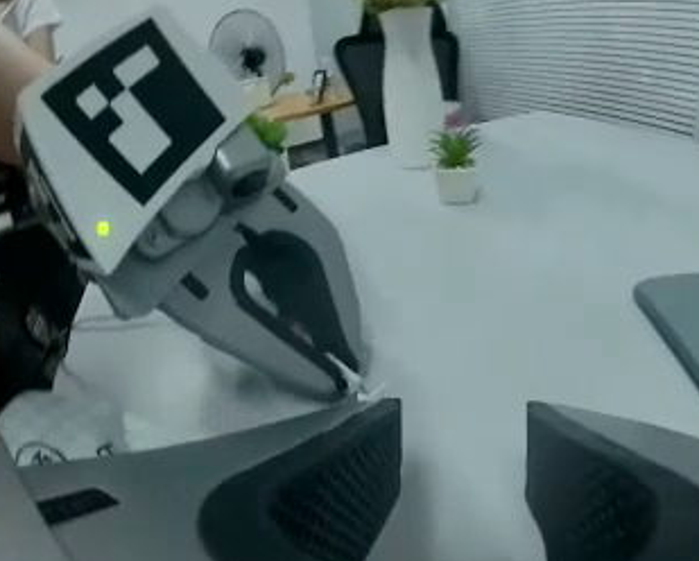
Nearer to camera: the surface at (206, 286), or the surface at (584, 78)? Tell me briefly. The surface at (206, 286), it seems.
am i right that the surface at (521, 492) is further from camera than the surface at (317, 532)
(Y/N) Y
Find the real distance, not the image one, between the surface at (464, 66) and the surface at (206, 286). (Unit: centimetres) Tell me briefly. My estimate is 151.4 centimetres.
Depth of the surface at (164, 279) from the viewer (centimetres)? Tell me briefly. Roughly 14.9 centimetres from the viewpoint.
Is the surface at (693, 229) at less than 11 centimetres from the camera? (Y/N) N
How far away does the surface at (464, 66) sit from the point where this was shot (centimetres)? Tell me briefly. 124.1 centimetres, roughly.
